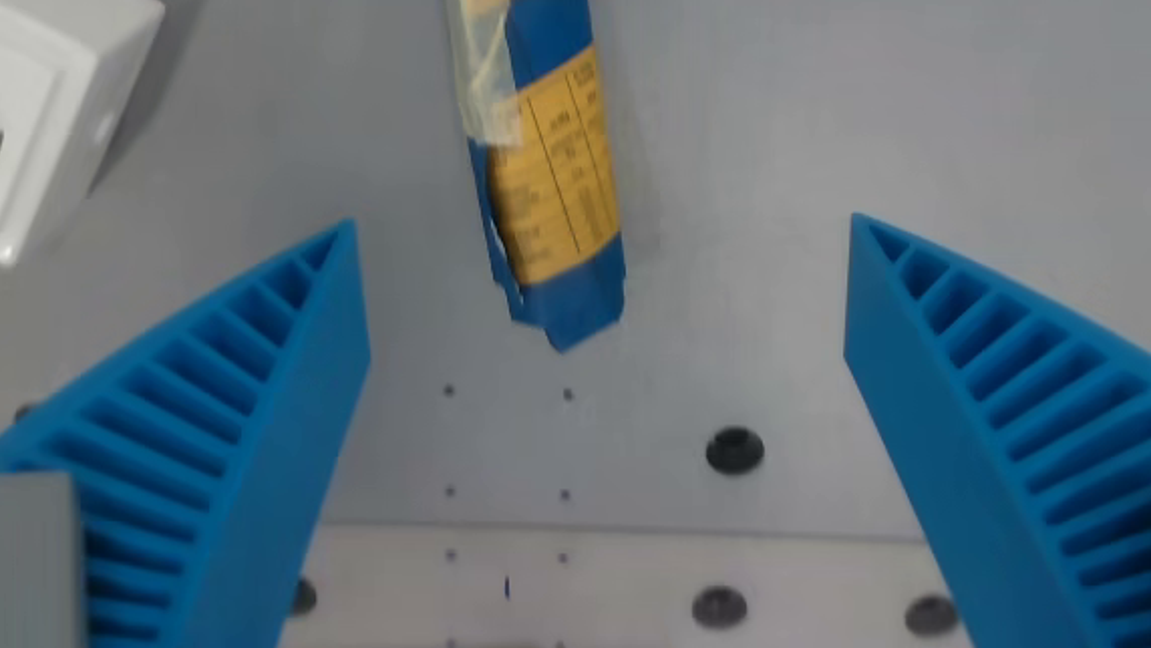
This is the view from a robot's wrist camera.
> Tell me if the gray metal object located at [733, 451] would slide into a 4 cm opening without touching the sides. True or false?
true
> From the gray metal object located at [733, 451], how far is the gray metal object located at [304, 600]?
approximately 15 cm
